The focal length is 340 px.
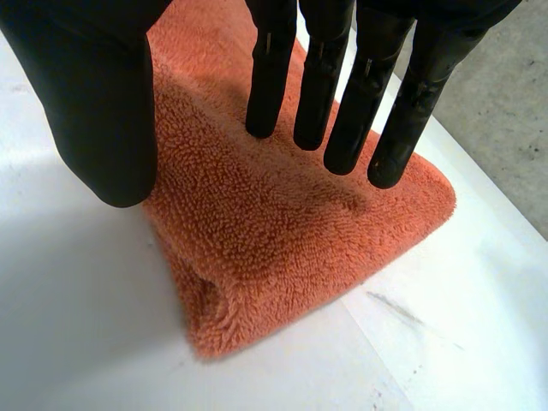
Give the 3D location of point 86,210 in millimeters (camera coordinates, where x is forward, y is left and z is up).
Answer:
(122, 67, -3)

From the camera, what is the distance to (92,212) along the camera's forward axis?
0.12 metres

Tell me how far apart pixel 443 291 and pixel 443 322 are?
31 millimetres

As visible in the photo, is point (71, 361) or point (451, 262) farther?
point (451, 262)

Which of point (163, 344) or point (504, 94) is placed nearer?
point (163, 344)

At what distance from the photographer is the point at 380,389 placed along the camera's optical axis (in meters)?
0.15

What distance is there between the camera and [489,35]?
55.0cm

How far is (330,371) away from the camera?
0.452 feet

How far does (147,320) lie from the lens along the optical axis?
0.360ft

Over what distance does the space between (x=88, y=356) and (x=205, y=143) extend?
0.09 metres

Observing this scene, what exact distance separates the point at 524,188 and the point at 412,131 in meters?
0.57

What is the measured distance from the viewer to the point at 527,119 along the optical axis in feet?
1.76

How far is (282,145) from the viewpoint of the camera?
0.556 ft

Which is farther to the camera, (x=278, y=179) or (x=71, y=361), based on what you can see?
(x=278, y=179)

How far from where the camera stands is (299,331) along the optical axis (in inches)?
5.52

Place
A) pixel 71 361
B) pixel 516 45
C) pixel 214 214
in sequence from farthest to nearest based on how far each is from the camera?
pixel 516 45 → pixel 214 214 → pixel 71 361

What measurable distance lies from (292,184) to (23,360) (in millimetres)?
112

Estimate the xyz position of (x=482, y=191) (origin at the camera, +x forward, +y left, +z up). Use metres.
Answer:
(0.487, -0.308, 0.016)

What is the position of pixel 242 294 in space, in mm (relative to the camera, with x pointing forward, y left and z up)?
(114, 10, -31)

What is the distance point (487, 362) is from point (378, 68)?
0.669 feet

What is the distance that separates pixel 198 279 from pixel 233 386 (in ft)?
0.12

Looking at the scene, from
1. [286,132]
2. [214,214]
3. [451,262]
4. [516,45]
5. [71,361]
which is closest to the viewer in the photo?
[71,361]

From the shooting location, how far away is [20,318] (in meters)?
0.09
